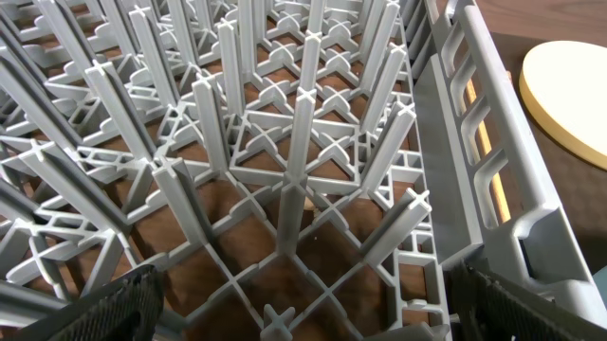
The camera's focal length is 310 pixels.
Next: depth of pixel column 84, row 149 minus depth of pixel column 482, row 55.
0.028 m

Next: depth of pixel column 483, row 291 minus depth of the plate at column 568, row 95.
-0.223 m

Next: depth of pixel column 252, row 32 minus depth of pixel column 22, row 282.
0.079 m

